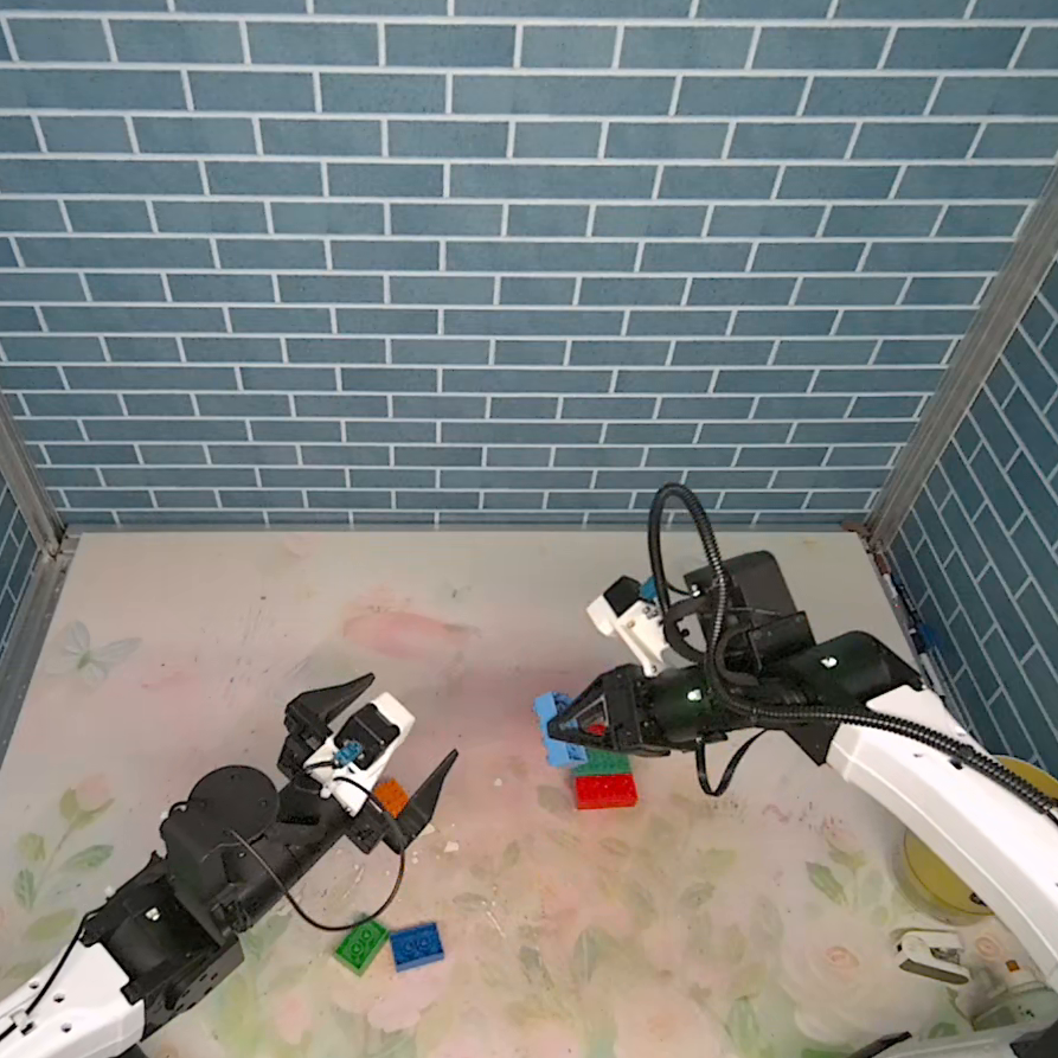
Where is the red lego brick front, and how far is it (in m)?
(592, 790), 0.939 m
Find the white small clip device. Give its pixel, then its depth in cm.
(929, 953), 84.8 cm
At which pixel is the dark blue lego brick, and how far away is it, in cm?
(412, 948), 85.9 cm
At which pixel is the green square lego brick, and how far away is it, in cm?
(363, 941), 85.7 cm
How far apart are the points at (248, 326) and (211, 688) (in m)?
0.435
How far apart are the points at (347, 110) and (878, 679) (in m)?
0.695
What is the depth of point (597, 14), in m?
0.779
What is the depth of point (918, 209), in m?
0.922
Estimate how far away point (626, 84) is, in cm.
82.2
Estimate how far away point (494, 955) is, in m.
0.865
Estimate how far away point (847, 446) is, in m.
1.166
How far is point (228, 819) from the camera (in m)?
0.540
